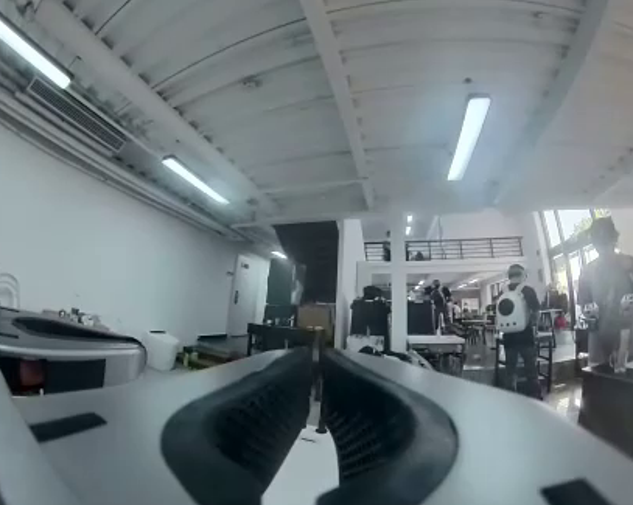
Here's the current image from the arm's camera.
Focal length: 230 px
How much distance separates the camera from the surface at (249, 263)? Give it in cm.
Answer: Depth: 556.0 cm.
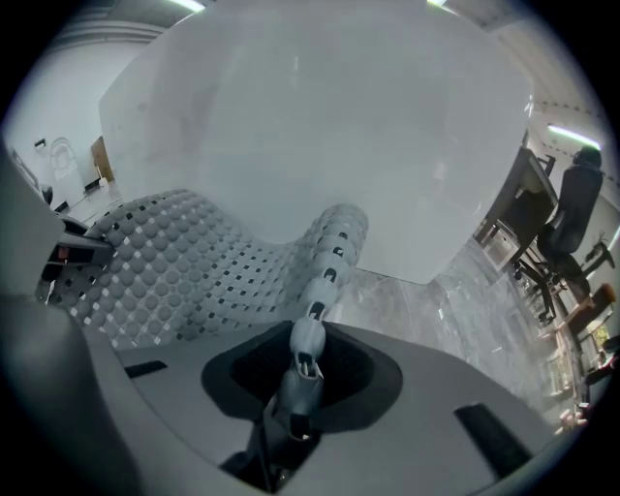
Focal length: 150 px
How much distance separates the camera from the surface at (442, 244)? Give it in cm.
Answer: Depth: 26.1 cm.
